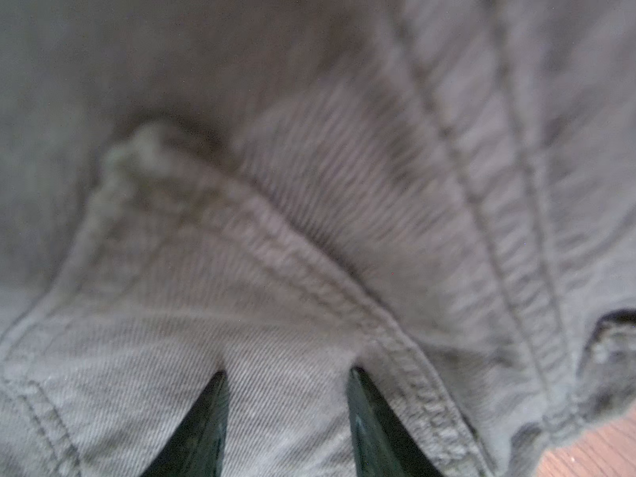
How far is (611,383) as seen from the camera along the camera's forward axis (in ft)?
0.36

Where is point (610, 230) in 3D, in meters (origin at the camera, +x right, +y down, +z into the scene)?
(0.077, -0.002, 0.078)

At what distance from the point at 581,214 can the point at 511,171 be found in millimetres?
24

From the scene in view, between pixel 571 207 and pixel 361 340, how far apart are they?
2.63 inches

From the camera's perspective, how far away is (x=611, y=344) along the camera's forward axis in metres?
0.10

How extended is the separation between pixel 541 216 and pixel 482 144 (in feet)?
0.09

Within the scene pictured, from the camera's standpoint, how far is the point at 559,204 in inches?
2.90

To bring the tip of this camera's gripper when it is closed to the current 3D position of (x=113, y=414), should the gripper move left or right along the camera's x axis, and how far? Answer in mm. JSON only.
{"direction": "left", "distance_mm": 65}

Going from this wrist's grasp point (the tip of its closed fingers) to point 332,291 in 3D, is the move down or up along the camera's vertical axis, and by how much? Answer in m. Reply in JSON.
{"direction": "up", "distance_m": 0.035}

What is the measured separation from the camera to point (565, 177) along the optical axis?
0.233ft

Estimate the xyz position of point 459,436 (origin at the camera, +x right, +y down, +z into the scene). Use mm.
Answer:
(55, 73, 111)

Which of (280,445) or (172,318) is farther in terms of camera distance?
(280,445)

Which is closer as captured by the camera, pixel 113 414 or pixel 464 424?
pixel 113 414

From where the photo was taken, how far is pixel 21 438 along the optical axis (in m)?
0.09

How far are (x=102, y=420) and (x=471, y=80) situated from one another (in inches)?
5.75

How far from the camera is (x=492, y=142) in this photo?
6.6 centimetres

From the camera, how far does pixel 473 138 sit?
0.213 feet

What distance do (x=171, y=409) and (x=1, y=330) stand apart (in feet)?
0.18

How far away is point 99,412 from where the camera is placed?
8.8 centimetres

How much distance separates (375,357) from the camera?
0.315 ft

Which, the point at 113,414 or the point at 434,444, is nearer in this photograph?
the point at 113,414

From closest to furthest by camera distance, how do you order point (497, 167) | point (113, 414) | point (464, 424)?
1. point (497, 167)
2. point (113, 414)
3. point (464, 424)

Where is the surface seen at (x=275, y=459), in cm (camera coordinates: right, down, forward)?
(-1.8, 8.2, 10.6)

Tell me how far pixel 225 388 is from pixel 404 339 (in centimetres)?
6.3

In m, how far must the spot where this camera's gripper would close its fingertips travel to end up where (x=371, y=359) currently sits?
0.03

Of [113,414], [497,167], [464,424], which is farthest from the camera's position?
[464,424]

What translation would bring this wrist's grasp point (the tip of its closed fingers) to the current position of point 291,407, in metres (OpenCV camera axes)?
(-0.003, 0.007, 0.001)
